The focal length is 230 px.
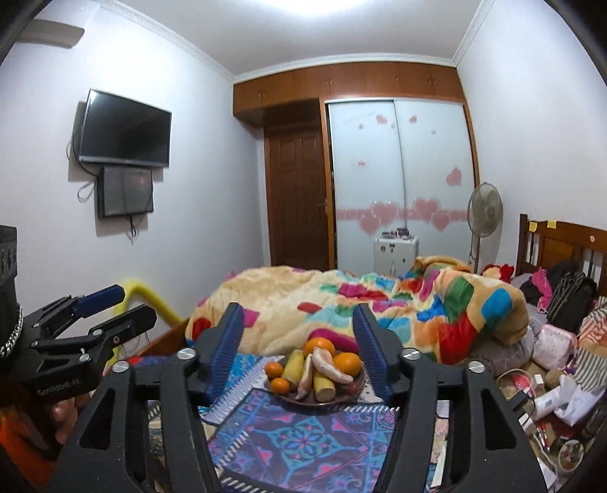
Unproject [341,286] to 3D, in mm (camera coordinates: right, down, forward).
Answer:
(220, 170, 1133)

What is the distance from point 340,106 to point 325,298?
1.95 m

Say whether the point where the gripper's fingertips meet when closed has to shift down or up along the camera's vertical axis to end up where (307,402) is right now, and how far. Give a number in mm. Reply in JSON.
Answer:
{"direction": "down", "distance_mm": 228}

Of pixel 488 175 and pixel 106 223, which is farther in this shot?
pixel 488 175

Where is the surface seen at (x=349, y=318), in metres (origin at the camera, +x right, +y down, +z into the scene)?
(0.185, 0.233, 0.776)

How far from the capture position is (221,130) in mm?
2104

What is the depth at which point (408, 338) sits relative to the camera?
0.61 meters

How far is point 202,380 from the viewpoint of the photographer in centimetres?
6.4

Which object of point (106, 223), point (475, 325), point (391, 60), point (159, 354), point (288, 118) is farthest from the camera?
point (288, 118)

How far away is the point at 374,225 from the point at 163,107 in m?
2.09

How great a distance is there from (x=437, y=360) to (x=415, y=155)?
1.93 m

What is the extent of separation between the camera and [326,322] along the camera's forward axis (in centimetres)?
69.2

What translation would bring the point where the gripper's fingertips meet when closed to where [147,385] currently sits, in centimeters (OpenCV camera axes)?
(-5.0, 0.7, -7.3)

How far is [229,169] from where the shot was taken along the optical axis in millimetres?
2327

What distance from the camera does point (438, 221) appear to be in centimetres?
189.9

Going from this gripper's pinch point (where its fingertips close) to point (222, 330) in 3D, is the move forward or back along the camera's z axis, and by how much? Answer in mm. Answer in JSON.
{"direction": "back", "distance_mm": 41}

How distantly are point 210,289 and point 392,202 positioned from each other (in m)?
1.86

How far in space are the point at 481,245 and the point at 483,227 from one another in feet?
1.34

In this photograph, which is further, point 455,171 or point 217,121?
point 217,121

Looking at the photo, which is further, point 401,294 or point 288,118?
point 288,118

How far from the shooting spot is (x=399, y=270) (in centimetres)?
173.1

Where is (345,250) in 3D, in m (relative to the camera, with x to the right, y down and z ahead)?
(0.477, -0.006, 2.247)

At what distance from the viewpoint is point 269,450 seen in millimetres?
249

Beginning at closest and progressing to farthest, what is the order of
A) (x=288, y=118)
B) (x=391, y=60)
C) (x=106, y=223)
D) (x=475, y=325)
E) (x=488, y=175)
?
(x=475, y=325) < (x=106, y=223) < (x=488, y=175) < (x=391, y=60) < (x=288, y=118)

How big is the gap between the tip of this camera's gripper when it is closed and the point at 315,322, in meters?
0.59

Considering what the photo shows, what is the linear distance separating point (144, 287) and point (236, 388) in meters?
1.20

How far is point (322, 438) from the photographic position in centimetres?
27.3
